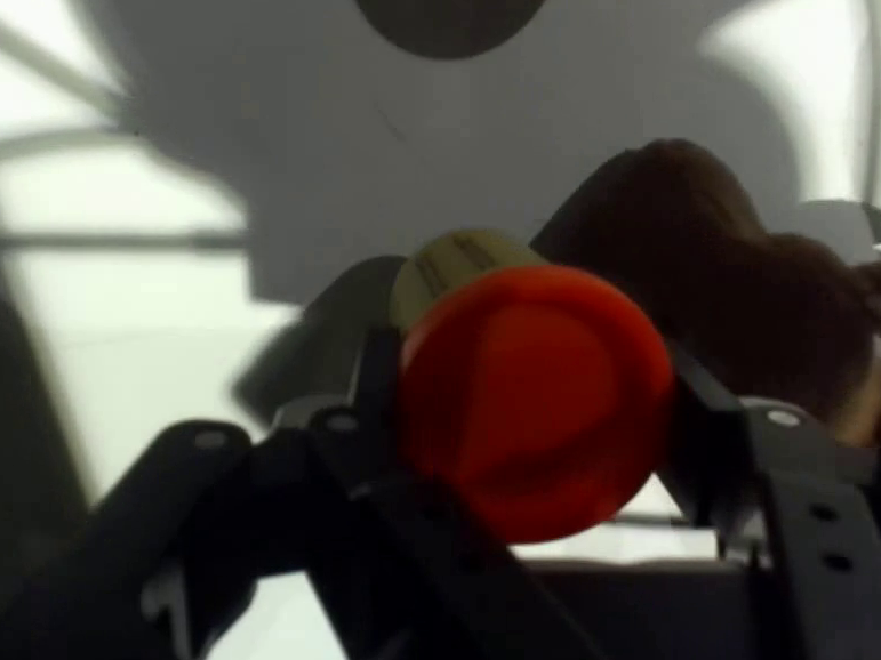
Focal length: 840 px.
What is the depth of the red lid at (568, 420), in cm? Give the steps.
Physical size ≈ 4.9 cm
Edges: (431, 309), (643, 482)
Size in the image = √((643 - 431)² + (482 - 309)²) = 274 px
Depth = focal length × physical size / size in the image = 840 × 4.9 / 274 = 15.0 cm
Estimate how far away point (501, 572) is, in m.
0.086
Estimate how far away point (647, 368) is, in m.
0.146
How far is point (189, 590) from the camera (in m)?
0.099
